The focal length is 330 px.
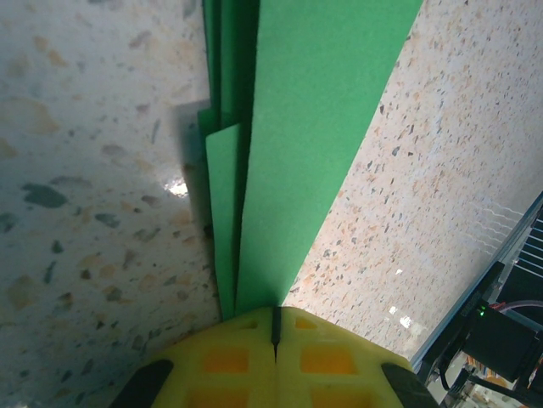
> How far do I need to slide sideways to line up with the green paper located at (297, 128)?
Roughly 0.004 meters to the right for the green paper located at (297, 128).
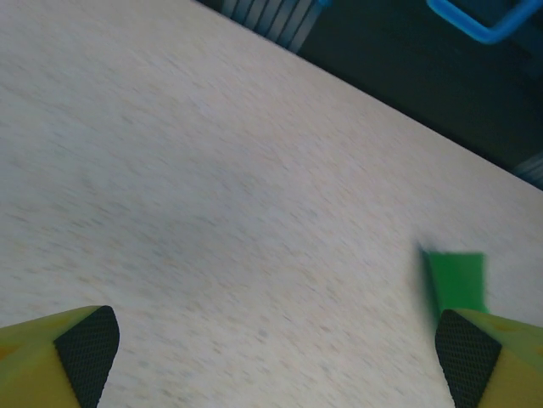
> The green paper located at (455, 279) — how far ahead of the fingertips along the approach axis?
The green paper located at (455, 279): 0.233 meters.
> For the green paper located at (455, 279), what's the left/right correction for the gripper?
0.207 meters to the right or so.
